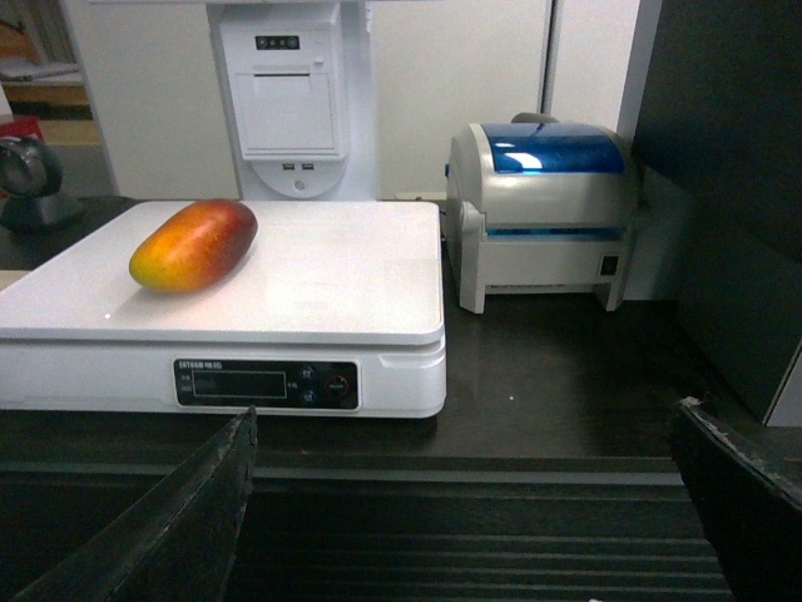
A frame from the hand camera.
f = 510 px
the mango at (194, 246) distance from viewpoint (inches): 15
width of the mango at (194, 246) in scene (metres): 0.06
